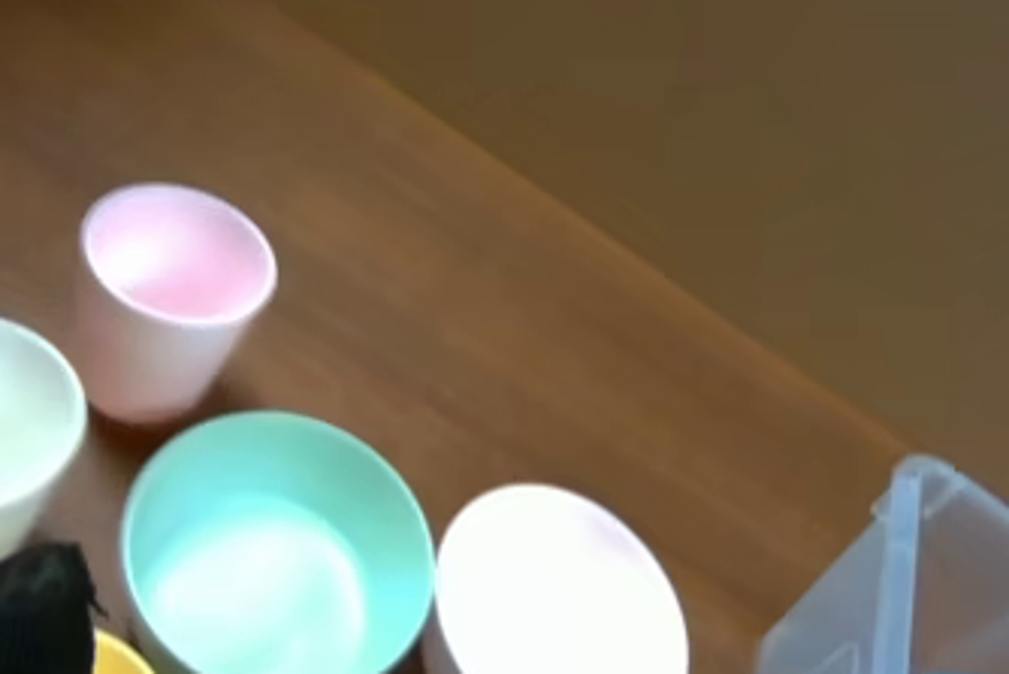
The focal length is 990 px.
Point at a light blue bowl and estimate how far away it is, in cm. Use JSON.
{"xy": [276, 527], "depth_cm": 42.5}
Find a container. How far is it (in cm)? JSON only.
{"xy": [907, 609], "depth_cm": 38.0}
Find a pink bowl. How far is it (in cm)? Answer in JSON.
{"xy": [557, 633], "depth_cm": 45.3}
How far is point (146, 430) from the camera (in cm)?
43.1
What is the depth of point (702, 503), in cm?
56.9
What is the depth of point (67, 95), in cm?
55.6
